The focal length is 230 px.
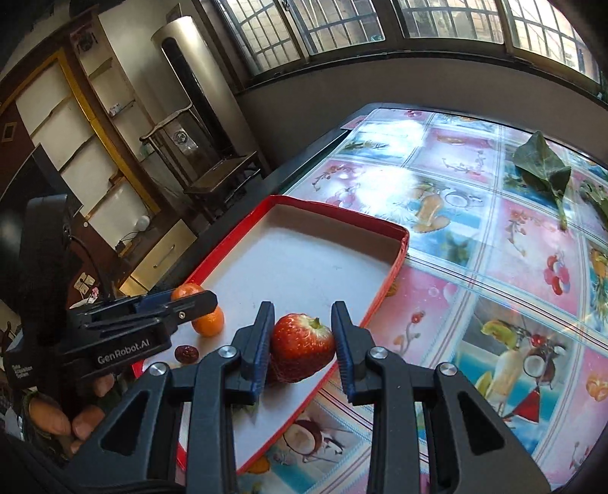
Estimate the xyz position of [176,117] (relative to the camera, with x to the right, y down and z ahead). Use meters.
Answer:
(-0.832, -0.888, 1.216)

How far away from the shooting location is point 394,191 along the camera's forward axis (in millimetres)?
278

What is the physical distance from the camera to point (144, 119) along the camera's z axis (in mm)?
1289

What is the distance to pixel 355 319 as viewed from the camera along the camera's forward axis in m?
0.187

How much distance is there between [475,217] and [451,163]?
0.118m

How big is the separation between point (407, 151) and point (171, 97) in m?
1.910

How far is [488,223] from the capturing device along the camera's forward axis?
19.4 cm

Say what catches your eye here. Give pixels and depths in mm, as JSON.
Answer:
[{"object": "tray", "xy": [399, 236], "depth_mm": 205}, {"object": "red strawberry", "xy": [302, 350], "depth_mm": 99}, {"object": "glossy fruit-print cloth", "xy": [494, 266], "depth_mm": 163}, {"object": "tangerine", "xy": [209, 323], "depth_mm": 210}, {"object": "date", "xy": [186, 353], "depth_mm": 200}]

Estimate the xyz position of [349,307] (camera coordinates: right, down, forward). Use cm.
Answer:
(4.2, 5.0, 19.7)

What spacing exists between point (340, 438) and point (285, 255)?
0.644 ft

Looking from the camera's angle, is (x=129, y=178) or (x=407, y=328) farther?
(x=129, y=178)

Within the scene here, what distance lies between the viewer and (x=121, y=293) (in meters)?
1.106

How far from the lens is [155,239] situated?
1452 mm

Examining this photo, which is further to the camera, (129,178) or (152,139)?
(129,178)

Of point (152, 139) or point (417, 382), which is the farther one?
point (152, 139)

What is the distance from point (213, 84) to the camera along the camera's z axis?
131.4 cm

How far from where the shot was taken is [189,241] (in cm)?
160.2

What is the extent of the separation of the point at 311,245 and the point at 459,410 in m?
0.229
